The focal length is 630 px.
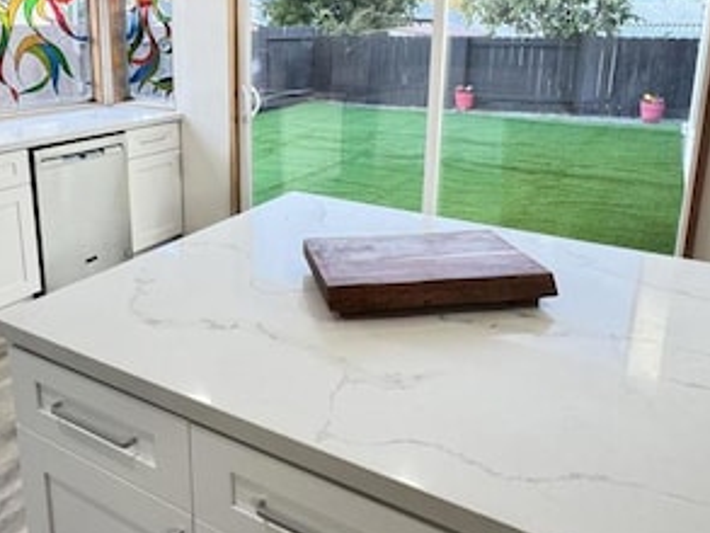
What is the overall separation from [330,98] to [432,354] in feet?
9.64

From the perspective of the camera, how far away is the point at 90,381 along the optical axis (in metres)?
1.06

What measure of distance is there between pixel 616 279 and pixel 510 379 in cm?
51

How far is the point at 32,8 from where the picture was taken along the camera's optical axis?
3433 millimetres

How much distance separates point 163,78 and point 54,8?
0.79m

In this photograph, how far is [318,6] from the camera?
11.3 ft

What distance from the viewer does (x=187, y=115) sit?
3802mm

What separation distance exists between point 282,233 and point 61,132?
2.06 m

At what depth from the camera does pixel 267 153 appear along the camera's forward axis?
4.00 meters

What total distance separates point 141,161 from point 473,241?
2747 mm

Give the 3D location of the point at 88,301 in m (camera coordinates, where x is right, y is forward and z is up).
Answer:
(-0.52, 1.19, -0.06)

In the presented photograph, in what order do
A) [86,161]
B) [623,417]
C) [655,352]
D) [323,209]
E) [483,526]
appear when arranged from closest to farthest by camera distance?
[483,526], [623,417], [655,352], [323,209], [86,161]

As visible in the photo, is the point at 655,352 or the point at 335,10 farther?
the point at 335,10

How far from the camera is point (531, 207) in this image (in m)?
4.10

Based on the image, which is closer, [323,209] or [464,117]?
[323,209]

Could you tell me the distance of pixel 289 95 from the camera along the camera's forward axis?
3791 millimetres

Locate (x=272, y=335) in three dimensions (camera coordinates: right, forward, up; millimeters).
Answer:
(-146, 1100, -107)

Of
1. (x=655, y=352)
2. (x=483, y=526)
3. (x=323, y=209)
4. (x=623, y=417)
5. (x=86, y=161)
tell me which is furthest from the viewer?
(x=86, y=161)

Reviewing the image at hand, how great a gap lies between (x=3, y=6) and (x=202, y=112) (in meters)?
1.28

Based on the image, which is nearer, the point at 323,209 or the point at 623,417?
the point at 623,417

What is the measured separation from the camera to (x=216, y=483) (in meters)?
0.99

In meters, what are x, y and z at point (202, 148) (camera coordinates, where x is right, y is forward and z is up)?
(-0.97, 3.83, 0.76)

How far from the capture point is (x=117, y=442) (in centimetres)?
108
